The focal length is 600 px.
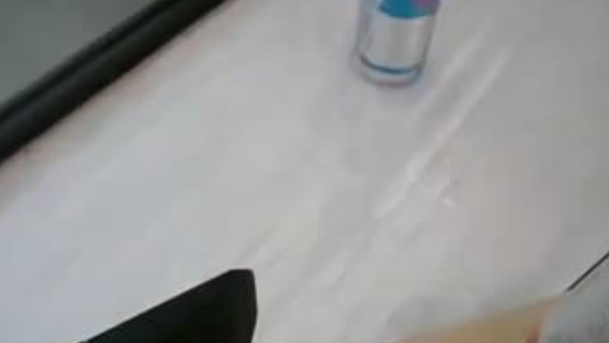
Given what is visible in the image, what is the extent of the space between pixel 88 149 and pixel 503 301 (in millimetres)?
265

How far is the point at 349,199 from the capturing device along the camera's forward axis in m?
0.371

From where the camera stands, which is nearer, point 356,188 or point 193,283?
point 193,283

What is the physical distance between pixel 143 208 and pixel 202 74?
10.5 centimetres

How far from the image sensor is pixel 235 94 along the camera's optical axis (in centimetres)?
41.1

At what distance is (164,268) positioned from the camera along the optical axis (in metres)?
0.345

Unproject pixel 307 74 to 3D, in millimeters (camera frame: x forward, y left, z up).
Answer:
(422, -4, 67)

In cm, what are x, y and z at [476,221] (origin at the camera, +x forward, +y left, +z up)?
(36.3, -10.8, -3.1)

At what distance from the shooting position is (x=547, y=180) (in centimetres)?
37.9

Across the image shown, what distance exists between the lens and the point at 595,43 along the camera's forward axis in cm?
44.8

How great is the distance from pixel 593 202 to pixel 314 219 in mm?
186

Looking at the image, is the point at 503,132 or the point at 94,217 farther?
the point at 503,132

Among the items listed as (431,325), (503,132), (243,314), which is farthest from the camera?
(503,132)

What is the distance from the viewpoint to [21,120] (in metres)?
0.380

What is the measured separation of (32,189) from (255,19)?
7.35 inches

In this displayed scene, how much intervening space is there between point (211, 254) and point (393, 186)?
11.8 centimetres

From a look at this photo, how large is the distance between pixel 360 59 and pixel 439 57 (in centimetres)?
6.4

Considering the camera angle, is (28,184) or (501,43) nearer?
(28,184)

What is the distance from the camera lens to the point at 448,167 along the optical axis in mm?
384

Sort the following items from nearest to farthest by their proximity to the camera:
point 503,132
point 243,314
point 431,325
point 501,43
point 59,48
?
point 243,314 < point 431,325 < point 503,132 < point 501,43 < point 59,48

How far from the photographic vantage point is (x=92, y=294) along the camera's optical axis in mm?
337

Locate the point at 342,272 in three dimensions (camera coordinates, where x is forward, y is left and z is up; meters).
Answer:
(0.344, -0.023, -0.059)

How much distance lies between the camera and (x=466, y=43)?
1.455 ft
